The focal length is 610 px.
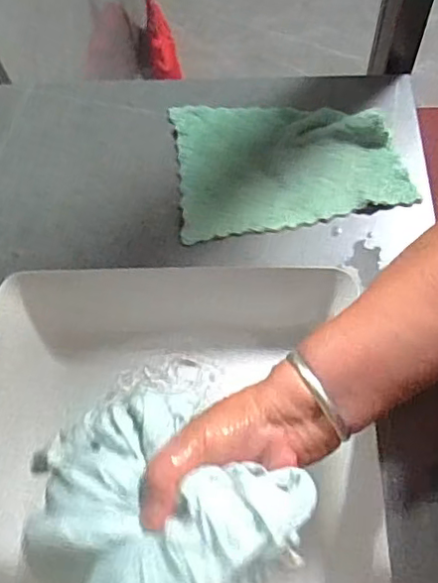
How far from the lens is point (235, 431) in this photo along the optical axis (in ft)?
1.389

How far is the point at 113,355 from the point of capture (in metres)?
0.637

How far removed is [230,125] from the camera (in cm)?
60.3

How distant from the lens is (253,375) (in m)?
0.630

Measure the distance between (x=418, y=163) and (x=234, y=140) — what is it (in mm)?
180

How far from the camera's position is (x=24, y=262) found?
1.898 feet

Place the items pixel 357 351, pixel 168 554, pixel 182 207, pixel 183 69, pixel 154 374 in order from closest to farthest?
1. pixel 168 554
2. pixel 357 351
3. pixel 182 207
4. pixel 154 374
5. pixel 183 69

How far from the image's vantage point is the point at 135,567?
38.0cm

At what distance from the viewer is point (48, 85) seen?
643 millimetres

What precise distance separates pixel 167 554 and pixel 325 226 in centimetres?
30.8

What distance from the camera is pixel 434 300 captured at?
1.337 feet

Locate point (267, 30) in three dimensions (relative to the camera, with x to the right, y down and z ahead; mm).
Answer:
(127, -687, 1527)

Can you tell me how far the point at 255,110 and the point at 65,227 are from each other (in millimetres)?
224

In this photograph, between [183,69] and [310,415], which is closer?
[310,415]

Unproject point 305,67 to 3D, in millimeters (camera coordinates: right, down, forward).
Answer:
(225, -583, 1522)

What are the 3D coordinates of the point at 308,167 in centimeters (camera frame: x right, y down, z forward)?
(8.7, -12.1, 57.6)

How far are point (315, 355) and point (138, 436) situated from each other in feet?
0.437

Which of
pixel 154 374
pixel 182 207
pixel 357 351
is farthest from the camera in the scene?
pixel 154 374

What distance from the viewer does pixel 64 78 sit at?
648 millimetres

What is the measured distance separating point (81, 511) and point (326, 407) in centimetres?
17.0

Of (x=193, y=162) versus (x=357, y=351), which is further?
(x=193, y=162)

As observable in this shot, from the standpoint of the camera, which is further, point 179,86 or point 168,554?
point 179,86

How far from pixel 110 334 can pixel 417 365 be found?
329 millimetres
